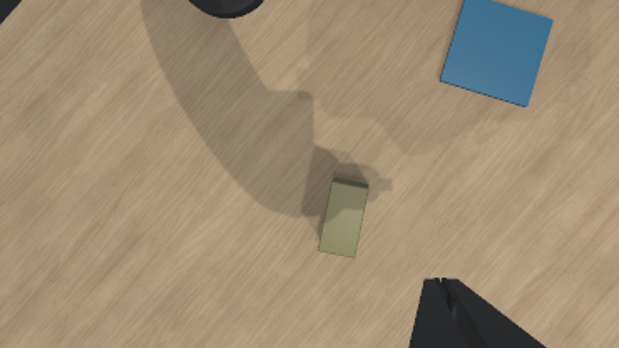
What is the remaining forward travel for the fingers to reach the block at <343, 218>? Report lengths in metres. It's 0.243 m.
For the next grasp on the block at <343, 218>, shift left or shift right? My answer: left.
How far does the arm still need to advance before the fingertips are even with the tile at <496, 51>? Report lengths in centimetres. Estimated 27.9 cm.
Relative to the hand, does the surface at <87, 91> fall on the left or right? Hmm, left.
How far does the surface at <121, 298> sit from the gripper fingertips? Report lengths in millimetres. I estimate 400 mm.
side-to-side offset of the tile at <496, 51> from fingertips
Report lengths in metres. Something like 0.096 m to the right.
